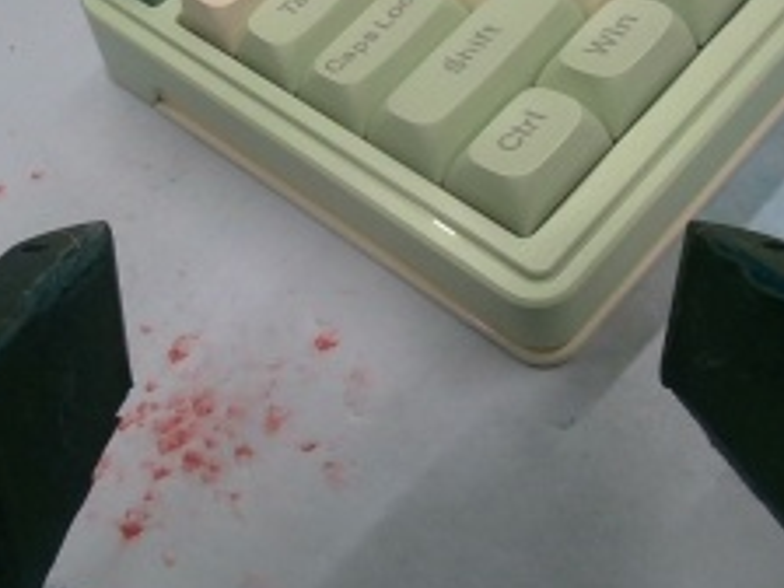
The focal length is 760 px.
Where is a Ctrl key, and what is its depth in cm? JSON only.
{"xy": [540, 148], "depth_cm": 11.9}
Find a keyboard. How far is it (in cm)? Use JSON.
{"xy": [495, 71], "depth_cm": 12.8}
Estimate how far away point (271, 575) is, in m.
0.130
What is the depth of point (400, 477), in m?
0.132
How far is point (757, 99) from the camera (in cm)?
12.8
